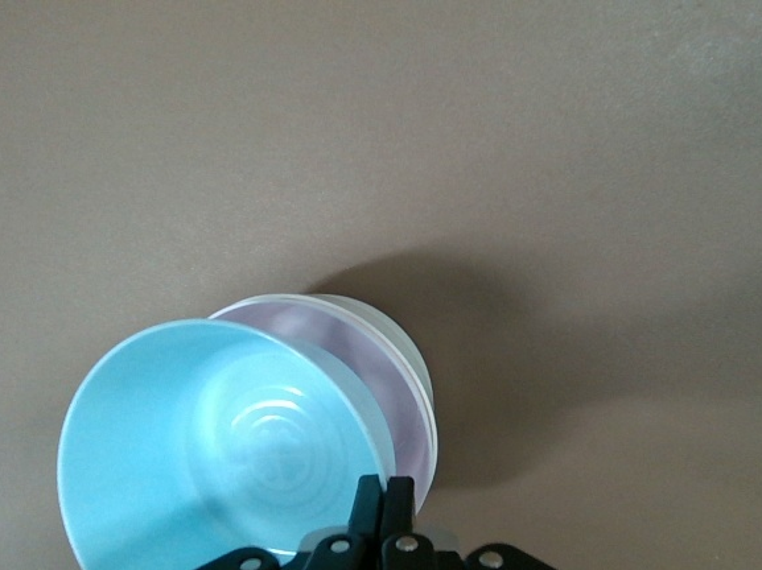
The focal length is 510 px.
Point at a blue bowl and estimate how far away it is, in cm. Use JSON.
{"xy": [218, 462], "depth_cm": 20.4}
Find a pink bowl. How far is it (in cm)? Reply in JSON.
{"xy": [390, 384], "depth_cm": 22.0}
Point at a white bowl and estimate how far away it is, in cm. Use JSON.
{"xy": [404, 347], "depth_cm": 22.0}
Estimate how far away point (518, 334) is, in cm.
22.3
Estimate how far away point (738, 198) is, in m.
0.190
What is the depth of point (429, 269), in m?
0.223
